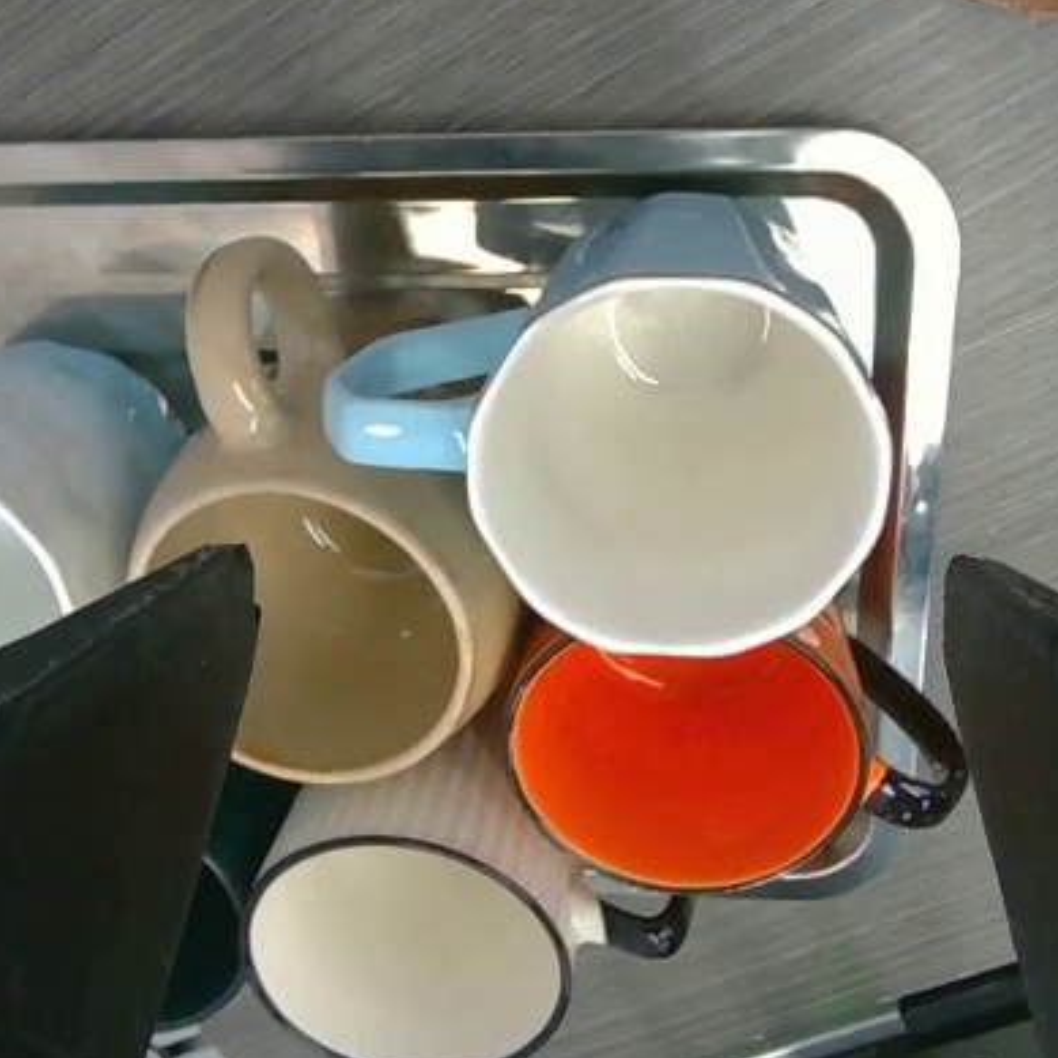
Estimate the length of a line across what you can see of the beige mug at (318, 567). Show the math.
Real size ≈ 11.5 cm
Edge pixels: (185, 333), (424, 755)
Size in the image = sqrt((424 - 185)^2 + (755 - 333)^2) = 485 px
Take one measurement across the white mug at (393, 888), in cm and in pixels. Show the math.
Real size ≈ 8.9 cm
Edge pixels: (295, 809), (559, 1020)
Size in the image = sqrt((559 - 295)^2 + (1020 - 809)^2) = 338 px
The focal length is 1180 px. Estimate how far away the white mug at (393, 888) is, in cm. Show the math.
Distance = focal length * real size / size in the image = 1180 * 8.9 / 338 = 31.1 cm
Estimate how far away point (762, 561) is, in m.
0.249
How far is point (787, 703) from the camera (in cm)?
31.9
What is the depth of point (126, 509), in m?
0.308
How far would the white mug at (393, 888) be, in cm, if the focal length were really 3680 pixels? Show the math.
Distance = focal length * real size / size in the image = 3680 * 8.9 / 338 = 96.9 cm
